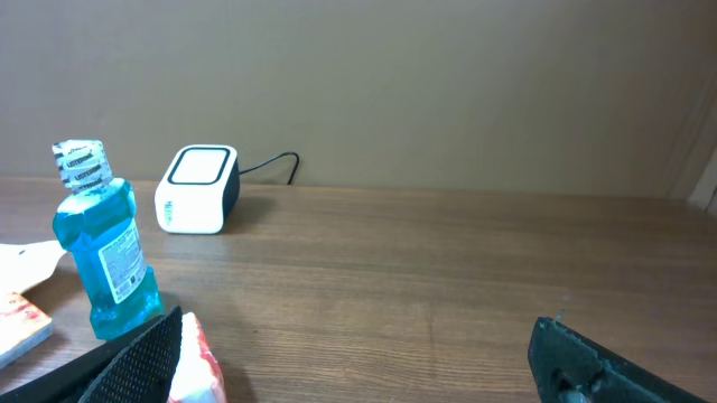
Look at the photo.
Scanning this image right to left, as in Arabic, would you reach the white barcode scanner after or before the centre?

After.

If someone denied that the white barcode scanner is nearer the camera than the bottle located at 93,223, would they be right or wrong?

Right.

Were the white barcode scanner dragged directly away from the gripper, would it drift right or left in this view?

Left.

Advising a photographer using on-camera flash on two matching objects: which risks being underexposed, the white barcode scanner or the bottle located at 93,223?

The white barcode scanner.

